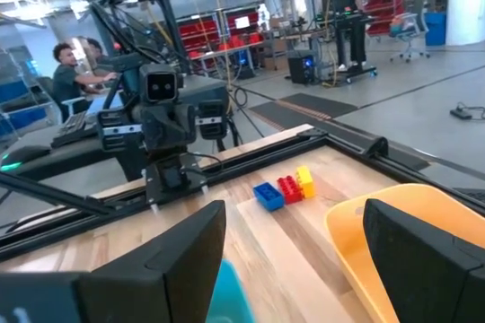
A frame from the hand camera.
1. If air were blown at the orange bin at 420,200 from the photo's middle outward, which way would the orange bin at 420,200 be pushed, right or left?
right
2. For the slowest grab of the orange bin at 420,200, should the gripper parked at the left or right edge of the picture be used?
left
